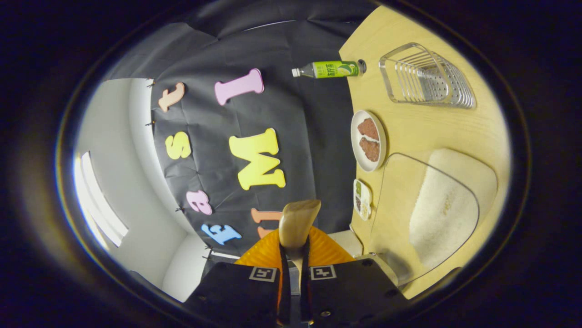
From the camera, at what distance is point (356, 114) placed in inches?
17.33

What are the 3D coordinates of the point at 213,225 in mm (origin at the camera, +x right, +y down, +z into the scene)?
(-663, 554, 1011)

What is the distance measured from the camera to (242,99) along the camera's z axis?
69.6 cm

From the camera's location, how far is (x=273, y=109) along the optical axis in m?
0.715

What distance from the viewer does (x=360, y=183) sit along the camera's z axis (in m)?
0.565

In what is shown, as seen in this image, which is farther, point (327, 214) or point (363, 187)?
point (327, 214)

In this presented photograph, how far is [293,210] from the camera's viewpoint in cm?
9.8

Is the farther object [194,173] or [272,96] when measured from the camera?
[194,173]

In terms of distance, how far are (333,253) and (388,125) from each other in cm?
37.4

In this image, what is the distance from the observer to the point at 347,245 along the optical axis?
1.795 feet

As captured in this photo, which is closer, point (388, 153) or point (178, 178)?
point (388, 153)

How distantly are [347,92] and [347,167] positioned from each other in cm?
46.2

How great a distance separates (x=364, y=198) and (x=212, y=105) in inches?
39.06

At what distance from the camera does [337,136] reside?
73.1 centimetres

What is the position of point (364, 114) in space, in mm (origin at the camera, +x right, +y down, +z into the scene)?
(227, -190, 395)

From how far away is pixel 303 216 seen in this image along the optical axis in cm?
9.7

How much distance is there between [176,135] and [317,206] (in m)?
1.146
